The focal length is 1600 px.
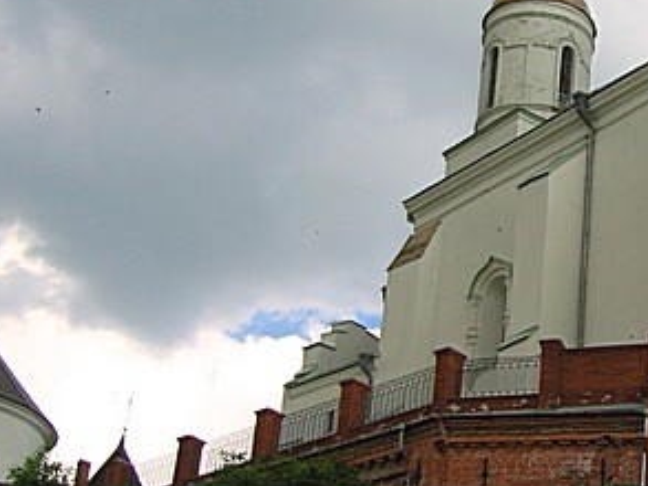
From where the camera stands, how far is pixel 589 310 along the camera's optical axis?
27619mm

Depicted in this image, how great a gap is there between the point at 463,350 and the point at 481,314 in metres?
0.83

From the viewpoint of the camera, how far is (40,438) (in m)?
31.1

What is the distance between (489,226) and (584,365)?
446 inches

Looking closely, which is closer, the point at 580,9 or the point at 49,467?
the point at 49,467

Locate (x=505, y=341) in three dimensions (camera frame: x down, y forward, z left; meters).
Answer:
(1.74, 28.10, -3.19)

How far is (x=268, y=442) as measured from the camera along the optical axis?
85.7 feet

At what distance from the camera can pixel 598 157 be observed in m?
29.0

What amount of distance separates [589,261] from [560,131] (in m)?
3.57

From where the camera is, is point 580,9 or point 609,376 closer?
point 609,376

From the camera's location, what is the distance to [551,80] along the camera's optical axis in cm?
3517

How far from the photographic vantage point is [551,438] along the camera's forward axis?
2068 centimetres

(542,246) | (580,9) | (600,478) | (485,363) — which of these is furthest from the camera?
(580,9)

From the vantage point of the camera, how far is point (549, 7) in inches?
1411

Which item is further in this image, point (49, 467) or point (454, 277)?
point (454, 277)

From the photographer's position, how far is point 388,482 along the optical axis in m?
22.1

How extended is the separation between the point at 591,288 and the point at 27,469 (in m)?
9.88

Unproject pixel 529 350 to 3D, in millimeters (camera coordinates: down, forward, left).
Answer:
(1837, 27222, -3507)

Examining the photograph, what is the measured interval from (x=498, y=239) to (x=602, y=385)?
10.9 meters

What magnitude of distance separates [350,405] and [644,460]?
526 cm

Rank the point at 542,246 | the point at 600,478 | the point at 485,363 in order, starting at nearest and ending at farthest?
the point at 600,478, the point at 485,363, the point at 542,246

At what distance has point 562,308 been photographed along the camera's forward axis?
2794 centimetres

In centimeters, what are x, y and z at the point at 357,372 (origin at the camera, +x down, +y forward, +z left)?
(288, 3593, -75)
